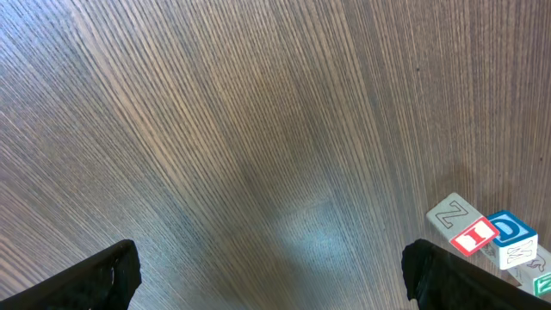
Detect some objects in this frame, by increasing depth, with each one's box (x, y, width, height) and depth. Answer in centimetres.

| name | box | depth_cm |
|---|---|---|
| wooden alphabet block | [426, 193, 72, 64] | 20.2 |
| wooden alphabet block | [481, 211, 57, 59] | 21.2 |

